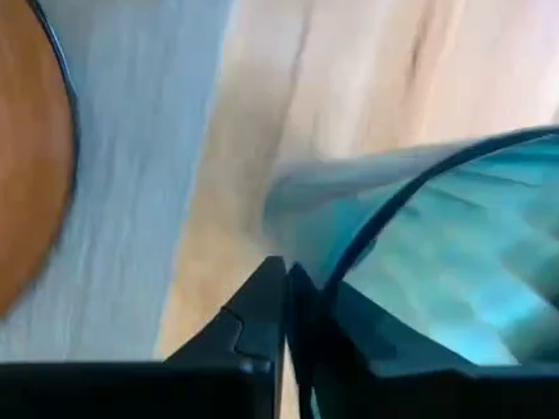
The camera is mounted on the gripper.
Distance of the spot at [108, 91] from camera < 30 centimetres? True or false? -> True
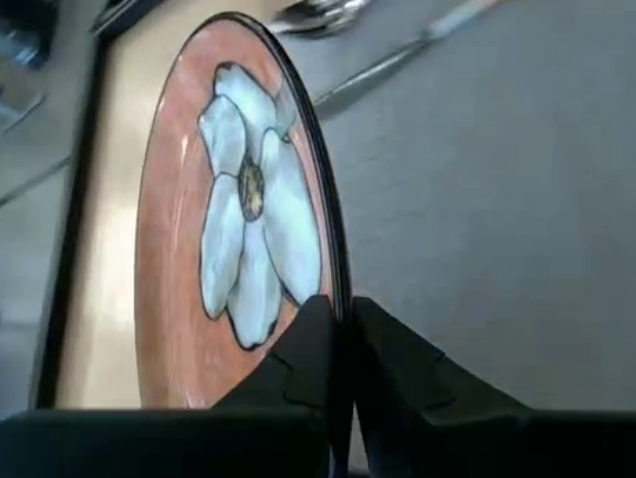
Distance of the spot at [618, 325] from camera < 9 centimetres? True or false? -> False
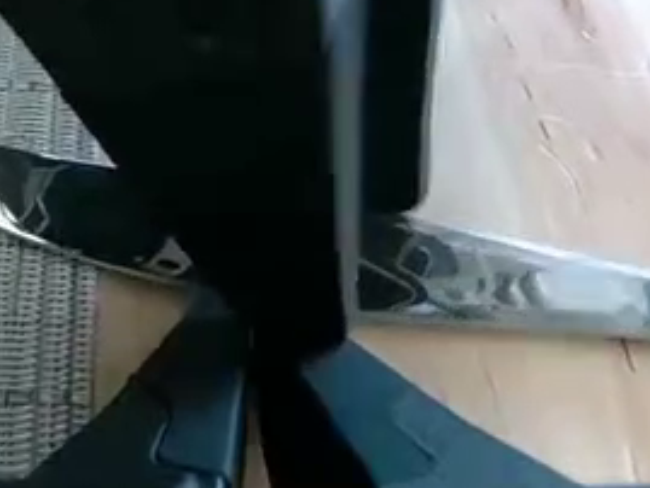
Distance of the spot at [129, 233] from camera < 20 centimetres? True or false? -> True
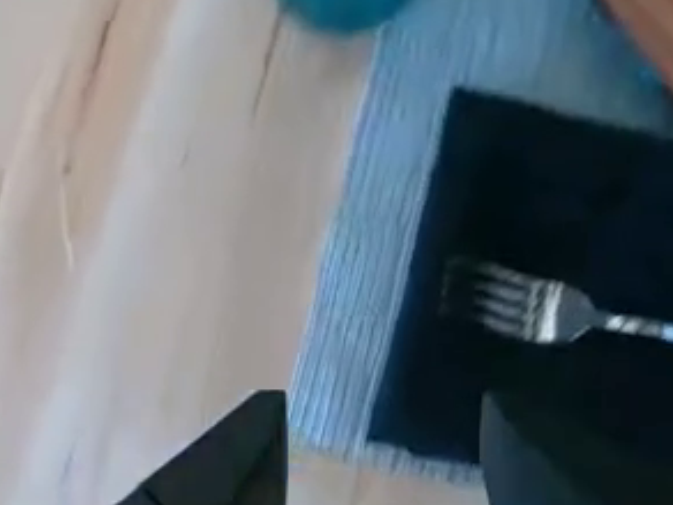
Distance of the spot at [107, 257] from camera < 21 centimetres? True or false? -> False
